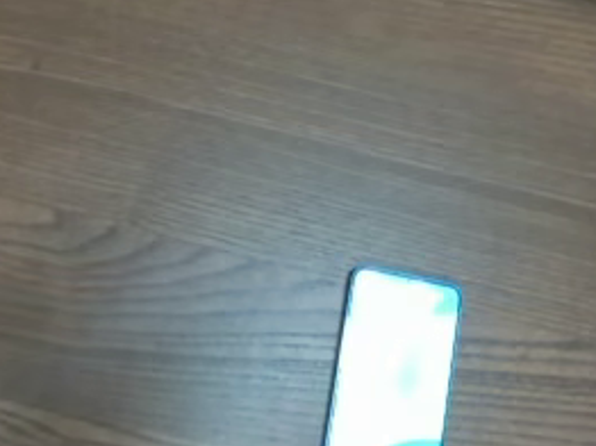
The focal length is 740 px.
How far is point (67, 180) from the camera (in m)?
0.48
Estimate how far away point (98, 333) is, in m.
0.47
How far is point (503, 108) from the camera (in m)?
0.53
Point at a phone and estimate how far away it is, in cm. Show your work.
Pixel: (403, 306)
Edge pixels: (334, 390), (446, 408)
Size in pixels = √((446 - 334)² + (408 - 390)²) = 113 px
Real size ≈ 7.4 cm
Distance = focal length · real size / size in pixels = 740 · 7.4 / 113 = 48.5 cm
